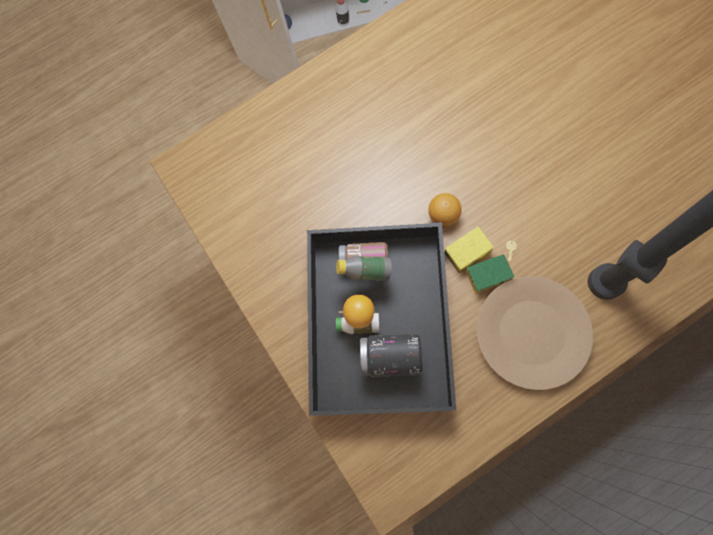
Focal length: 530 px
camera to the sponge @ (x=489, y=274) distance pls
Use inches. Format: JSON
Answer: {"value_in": 46.4}
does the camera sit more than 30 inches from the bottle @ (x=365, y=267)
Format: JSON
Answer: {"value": true}
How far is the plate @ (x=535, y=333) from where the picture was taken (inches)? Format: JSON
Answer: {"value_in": 46.0}
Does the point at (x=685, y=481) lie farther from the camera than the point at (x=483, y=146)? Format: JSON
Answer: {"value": false}
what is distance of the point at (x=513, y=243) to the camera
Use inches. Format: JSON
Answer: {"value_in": 48.1}
